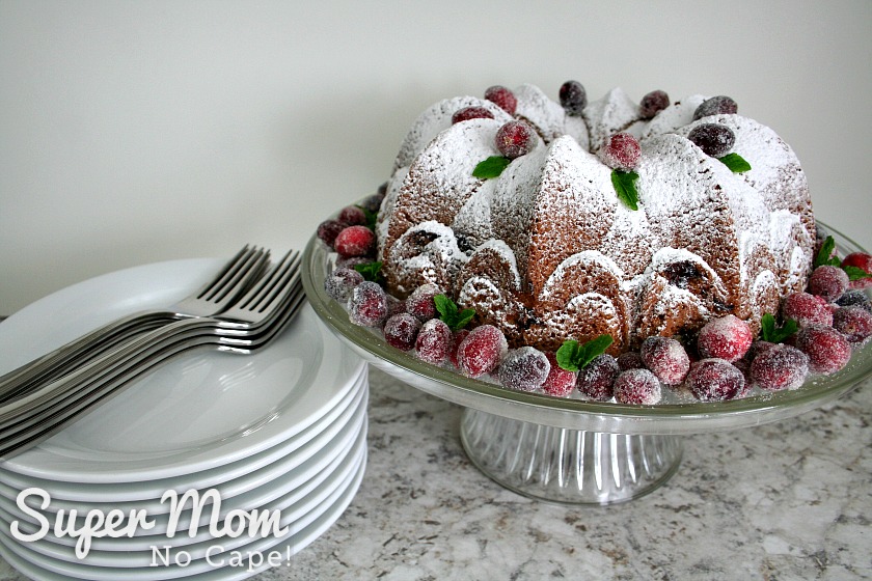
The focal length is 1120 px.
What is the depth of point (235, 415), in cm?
61.6
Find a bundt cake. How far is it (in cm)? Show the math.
Position in the image: (589, 231)
Edges: (380, 210), (813, 225)
Apparent size = sqrt((813 - 380)^2 + (225 - 210)^2) = 433 px
Physical size: about 22.8 cm
Distance = focal length * physical size / apparent size = 1120 * 22.8 / 433 = 59.0 cm
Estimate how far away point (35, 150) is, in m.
0.777
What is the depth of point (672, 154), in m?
0.584
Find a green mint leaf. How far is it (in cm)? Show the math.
Position in the image: (581, 352)
Edges: (557, 362), (612, 339)
Apparent size = sqrt((612 - 557)^2 + (362 - 339)^2) = 60 px
Physical size: about 3.0 cm
Distance = focal length * physical size / apparent size = 1120 * 3.0 / 60 = 56.0 cm
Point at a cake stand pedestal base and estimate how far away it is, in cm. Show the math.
Position in the image: (568, 460)
Edges: (464, 445), (674, 472)
Apparent size = sqrt((674 - 464)^2 + (472 - 445)^2) = 212 px
Physical size: about 12.5 cm
Distance = focal length * physical size / apparent size = 1120 * 12.5 / 212 = 66.0 cm
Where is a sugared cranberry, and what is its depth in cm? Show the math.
Position in the image: (780, 368)
Edges: (750, 374), (808, 362)
Apparent size = sqrt((808 - 750)^2 + (374 - 362)^2) = 59 px
Physical size: about 2.9 cm
Distance = focal length * physical size / apparent size = 1120 * 2.9 / 59 = 55.1 cm
